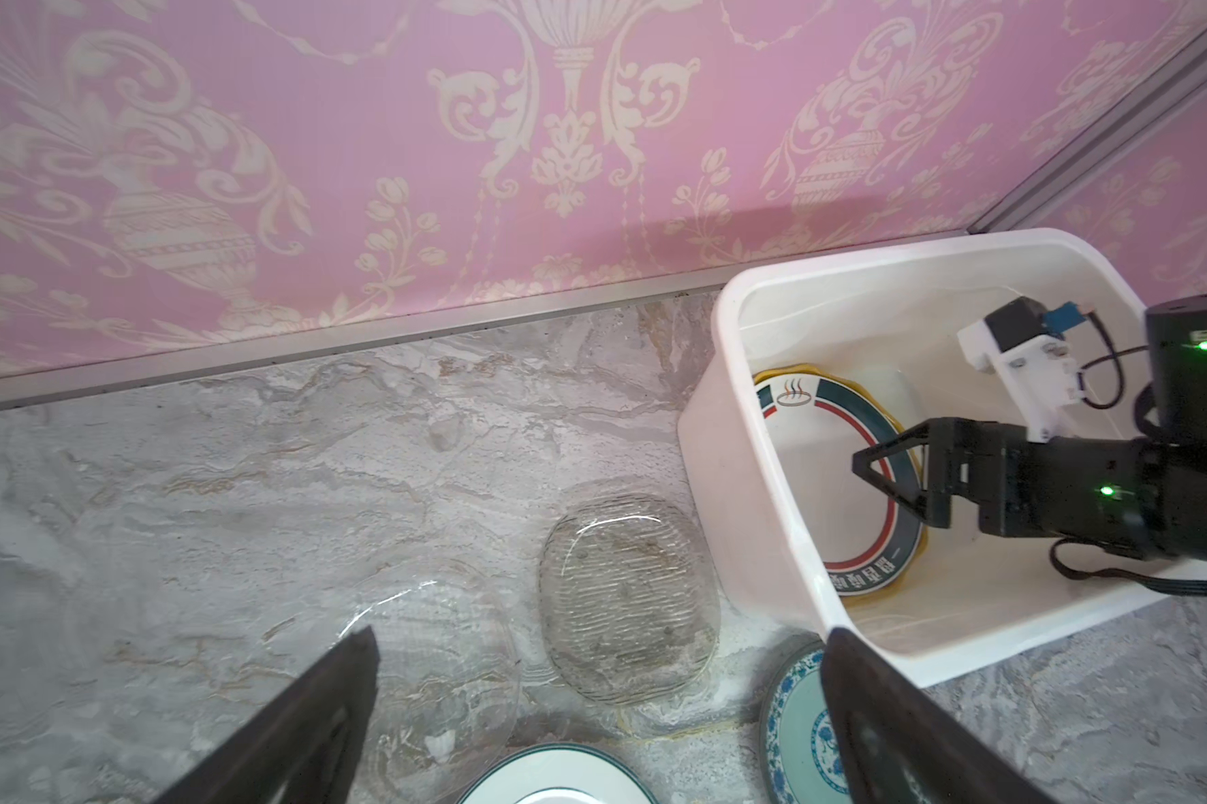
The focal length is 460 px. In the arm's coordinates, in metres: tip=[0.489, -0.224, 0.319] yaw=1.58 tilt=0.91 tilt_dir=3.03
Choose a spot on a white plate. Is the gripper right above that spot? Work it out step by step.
White plate: at (556, 776)
Where the gripper would land: (539, 630)
Error right in the image ≈ 0.015 m
Error up in the image ≈ -0.088 m
Image right, in the arm's axes = (cos(yaw), sin(yaw)) = (cos(1.58), sin(1.58)) = (-0.009, 1.000)
Image up, in the arm's axes = (-sin(yaw), cos(yaw)) = (-1.000, -0.009)
Move = error right × image right + error up × image up = 0.015 × (-0.009, 1.000) + (-0.088) × (-1.000, -0.009) = (0.088, 0.016) m
Goal = tip + move = (0.489, -0.224) + (0.088, 0.016) = (0.577, -0.208) m
Distance to move = √(0.088² + 0.016²) = 0.089 m
Lined up (within 0.02 m)? 0.089 ≥ 0.02, so no
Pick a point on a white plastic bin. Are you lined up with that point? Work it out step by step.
White plastic bin: at (865, 313)
Where the gripper would land: (539, 630)
Error right in the image ≈ 0.253 m
Error up in the image ≈ 0.219 m
Image right, in the arm's axes = (cos(yaw), sin(yaw)) = (cos(1.58), sin(1.58)) = (-0.009, 1.000)
Image up, in the arm's axes = (-sin(yaw), cos(yaw)) = (-1.000, -0.009)
Move = error right × image right + error up × image up = 0.253 × (-0.009, 1.000) + 0.219 × (-1.000, -0.009) = (-0.221, 0.251) m
Goal = tip + move = (0.489, -0.224) + (-0.221, 0.251) = (0.268, 0.027) m
Distance to move = √((-0.221)² + 0.251²) = 0.334 m
Lined up (within 0.02 m)? 0.334 ≥ 0.02, so no
